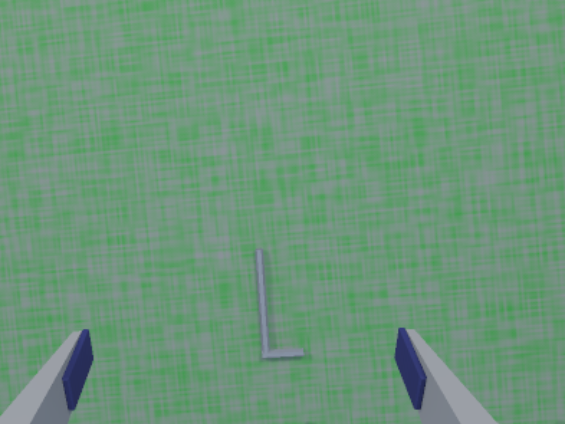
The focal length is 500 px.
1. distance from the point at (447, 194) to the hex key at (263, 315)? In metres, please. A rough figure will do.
Just about 0.08 metres.
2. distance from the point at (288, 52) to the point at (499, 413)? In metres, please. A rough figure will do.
Just about 0.15 metres.
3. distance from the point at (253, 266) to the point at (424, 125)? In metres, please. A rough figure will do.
Just about 0.08 metres.
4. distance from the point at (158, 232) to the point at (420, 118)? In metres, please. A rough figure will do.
Just about 0.10 metres.
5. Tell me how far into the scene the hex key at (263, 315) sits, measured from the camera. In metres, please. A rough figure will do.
0.19 metres from the camera.
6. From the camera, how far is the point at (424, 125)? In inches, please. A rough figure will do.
Somewhere near 7 inches.
